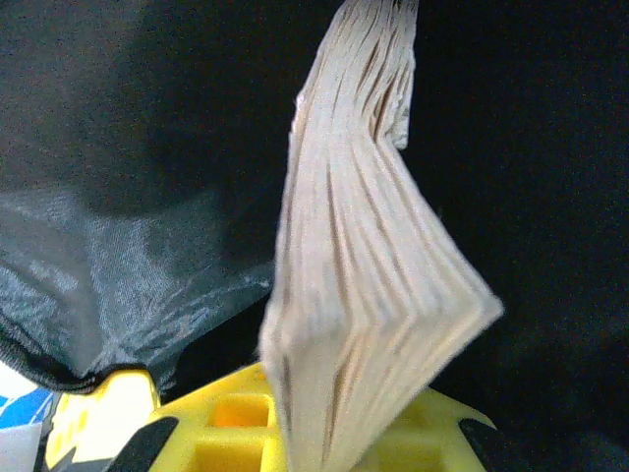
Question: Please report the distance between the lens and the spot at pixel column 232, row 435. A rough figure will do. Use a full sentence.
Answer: Seen from the camera, the spot at pixel column 232, row 435 lies at a depth of 59 mm.

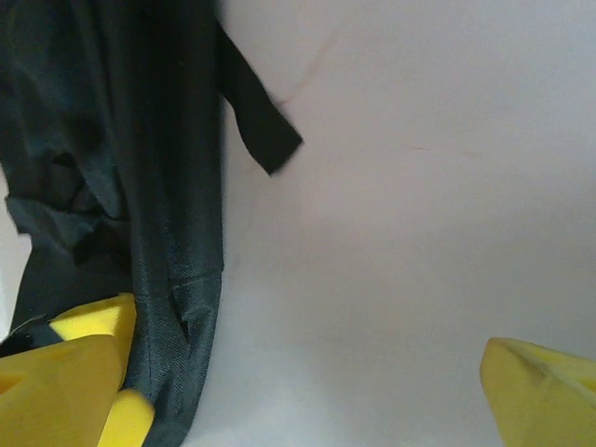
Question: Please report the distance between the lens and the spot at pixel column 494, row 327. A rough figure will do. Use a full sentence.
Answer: Seen from the camera, the spot at pixel column 494, row 327 lies at a depth of 129 mm.

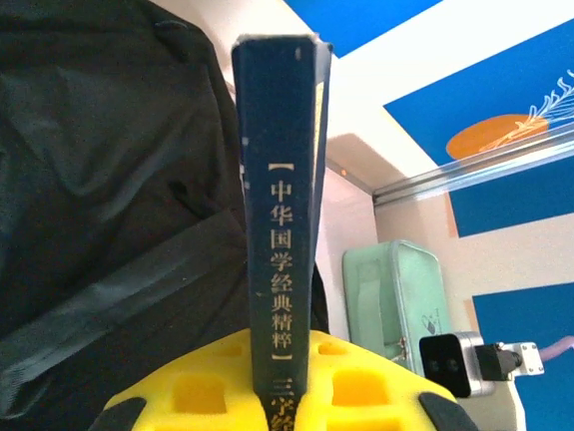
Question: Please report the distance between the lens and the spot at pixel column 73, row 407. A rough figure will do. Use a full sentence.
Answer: Seen from the camera, the spot at pixel column 73, row 407 lies at a depth of 229 mm.

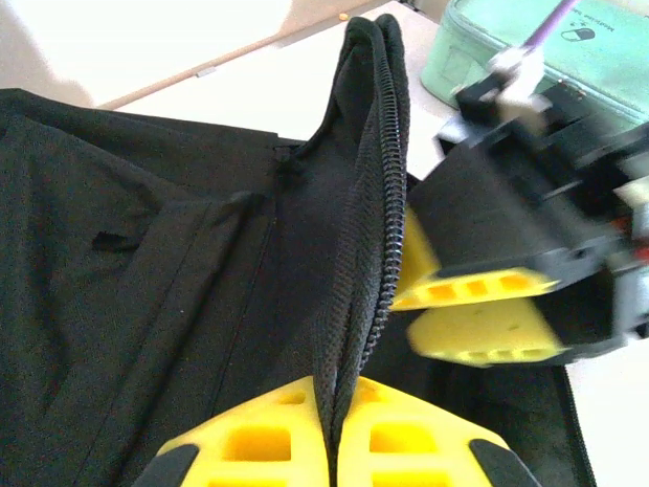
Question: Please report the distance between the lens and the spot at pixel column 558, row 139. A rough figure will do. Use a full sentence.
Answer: Seen from the camera, the spot at pixel column 558, row 139 lies at a depth of 134 mm.

